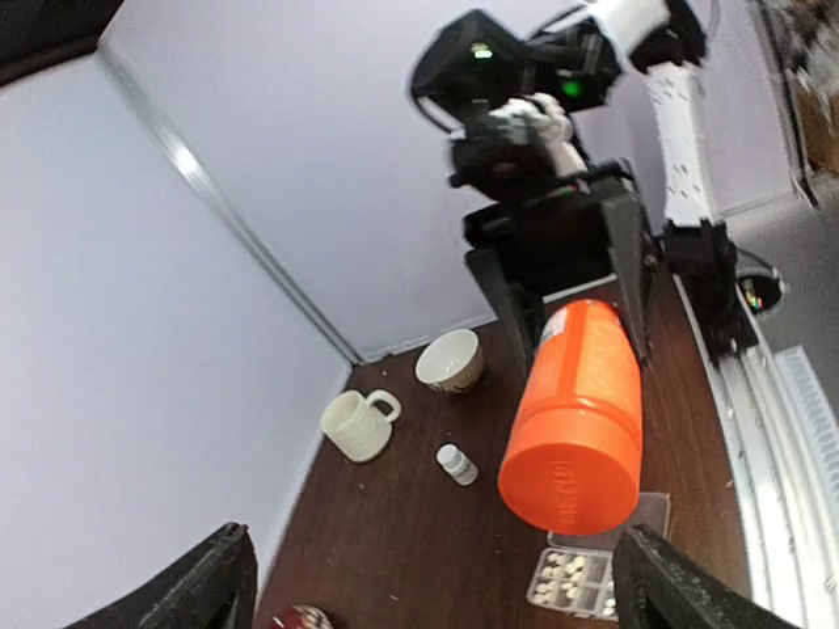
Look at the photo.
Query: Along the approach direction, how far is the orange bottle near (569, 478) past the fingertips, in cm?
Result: roughly 4.5 cm
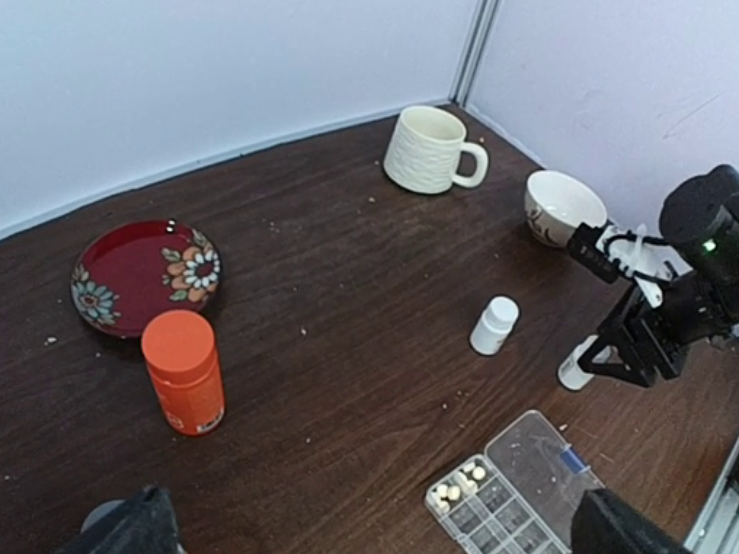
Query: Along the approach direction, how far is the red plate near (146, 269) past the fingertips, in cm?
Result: roughly 36.5 cm
